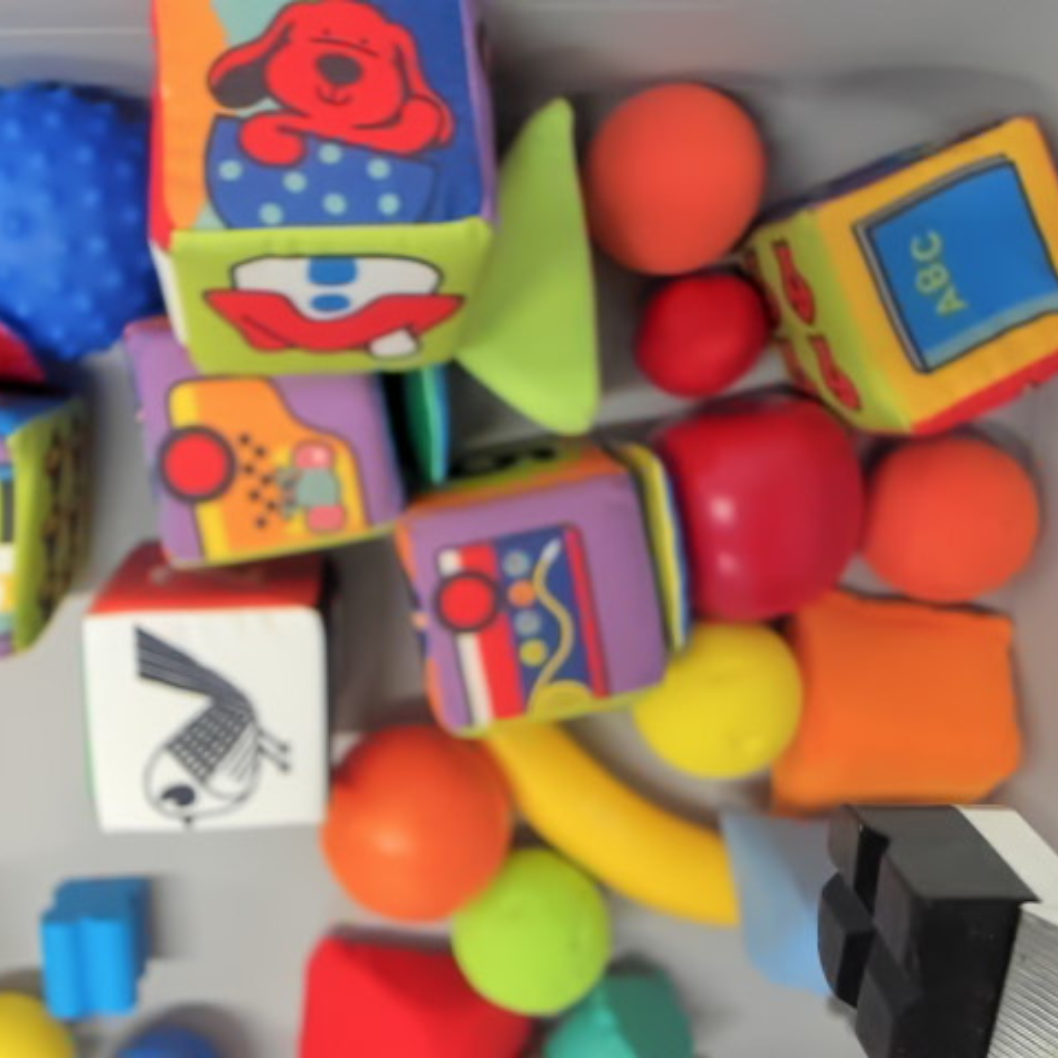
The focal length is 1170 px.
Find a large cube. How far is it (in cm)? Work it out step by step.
Position in the image: (272, 463)
Endpoints: (148, 451), (384, 407)
Apparent size = √((384 - 148)² + (451 - 407)²) = 240 px
Real size ≈ 7.2 cm
Distance = focal length × real size / apparent size = 1170 × 7.2 / 240 = 35.1 cm
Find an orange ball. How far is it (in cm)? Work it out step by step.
Position in the image: (677, 159)
Endpoints: (675, 84), (675, 274)
Apparent size = 274 - 84 = 190 px
Real size ≈ 5.8 cm
Distance = focal length × real size / apparent size = 1170 × 5.8 / 190 = 35.7 cm
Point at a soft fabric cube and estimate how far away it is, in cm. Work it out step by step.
Position in the image: (208, 662)
Endpoints: (87, 690), (325, 682)
Apparent size = √((325 - 87)² + (690 - 682)²) = 238 px
Real size ≈ 7.5 cm
Distance = focal length × real size / apparent size = 1170 × 7.5 / 238 = 36.9 cm
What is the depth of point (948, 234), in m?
0.34
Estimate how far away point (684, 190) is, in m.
0.36
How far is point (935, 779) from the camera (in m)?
0.42
